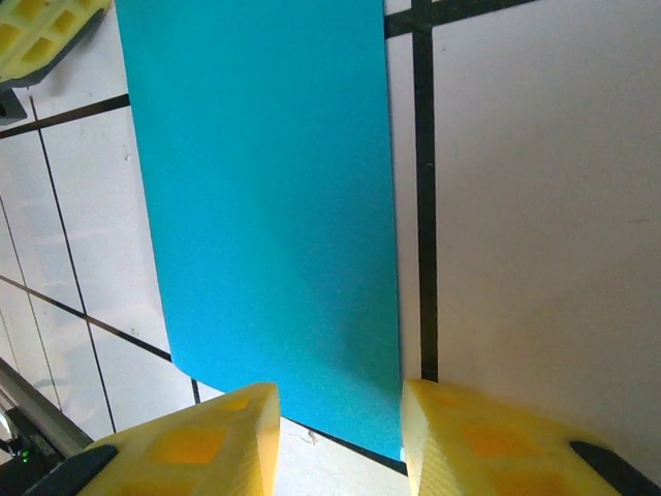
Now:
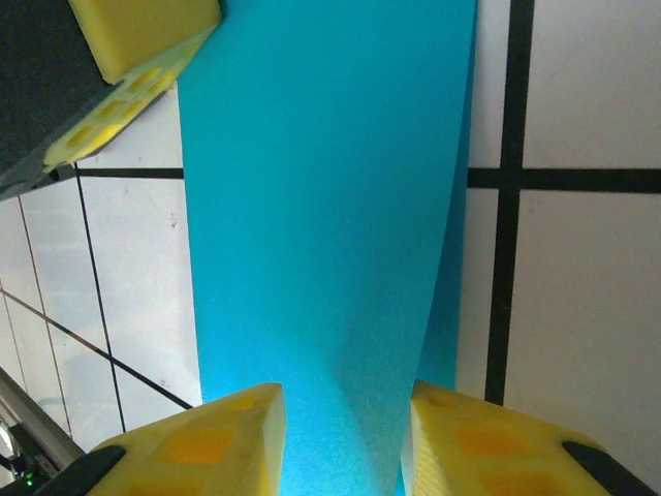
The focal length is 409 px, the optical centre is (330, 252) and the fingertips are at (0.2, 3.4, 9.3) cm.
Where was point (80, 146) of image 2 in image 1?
[8, 55]
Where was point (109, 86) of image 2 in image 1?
out of view
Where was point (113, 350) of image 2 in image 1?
[87, 309]
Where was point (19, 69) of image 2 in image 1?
out of view
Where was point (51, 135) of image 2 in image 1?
out of view
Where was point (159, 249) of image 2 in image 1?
[116, 187]
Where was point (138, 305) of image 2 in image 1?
[104, 253]
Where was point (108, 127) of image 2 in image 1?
[41, 39]
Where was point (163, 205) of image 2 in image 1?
[115, 138]
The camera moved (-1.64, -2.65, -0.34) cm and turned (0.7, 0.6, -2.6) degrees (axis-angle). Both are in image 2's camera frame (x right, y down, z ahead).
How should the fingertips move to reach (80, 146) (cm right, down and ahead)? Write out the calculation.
Match in image 1: (8, 55)
Lens distortion: small
Corrected for the turn = (8, 55) rotated by (-0.7, -0.6, 2.6) degrees = (12, 45)
Shift in y = 45 − 146 = -101 px
Pixels from centre = 45 − 252 = -207 px
Depth = (focal length × move down − pixels from centre × move ahead) / shift = (409 × (-2.65) − (-207) × (-0.34)) / (-101) = (-1083.85 − 70.38) / (-101) = -1154.23 / (-101) = 11.4 cm
Right of the camera = (x − centre x) × depth / focal length = (80 − 330) × 11.4 / 409 = -7.0 cm
Down from the camera = (y − centre y) × depth / focal length = (146 − 252) × 11.4 / 409 = -3.0 cm
Offset = (right, down, depth) − fingertips = (-7.0, -3.0, 11.4) − (0.2, 3.4, 9.3) = (-7.2, -6.4, 2.1) cm
If I closed now, would that point be between the fingertips? no
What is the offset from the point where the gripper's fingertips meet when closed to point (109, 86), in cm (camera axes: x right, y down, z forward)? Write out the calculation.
Match in image 1: out of view, so can't triangulate
Depth by eye ≈ 9.0 cm
Right of the camera = (x − centre x) × depth / focal length = (109 − 330) × 9.0 / 409 = -4.9 cm
Down from the camera = (y − centre y) × depth / focal length = (86 − 252) × 9.0 / 409 = -3.7 cm
Offset = (right, down, depth) − fingertips = (-4.9, -3.7, 9.0) − (0.2, 3.4, 9.3) = (-5.1, -7.1, -0.3) cm
If I closed now, would that point be between the fingertips? no
